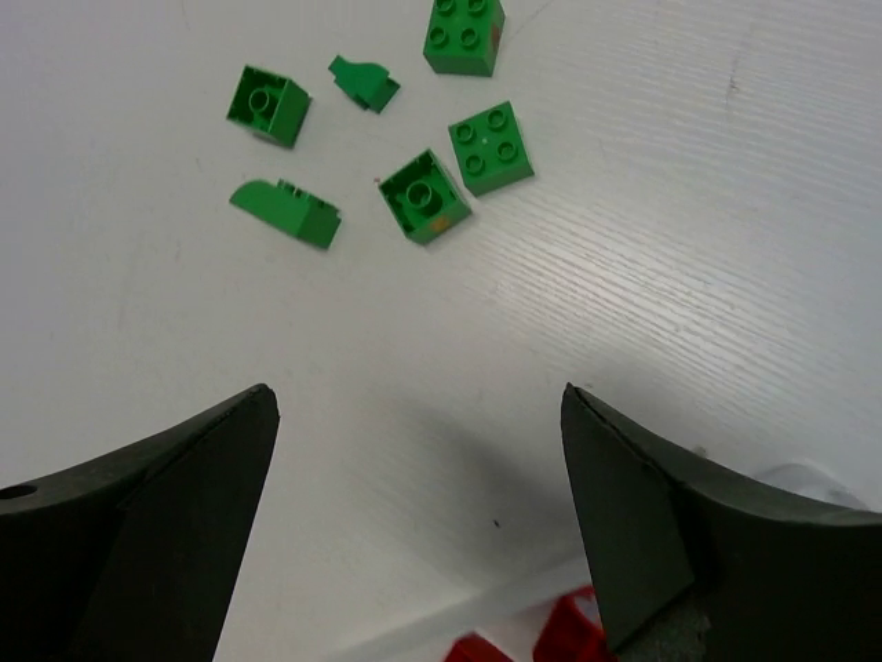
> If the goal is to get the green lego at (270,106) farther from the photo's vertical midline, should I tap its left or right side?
right
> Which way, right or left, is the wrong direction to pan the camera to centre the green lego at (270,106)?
right
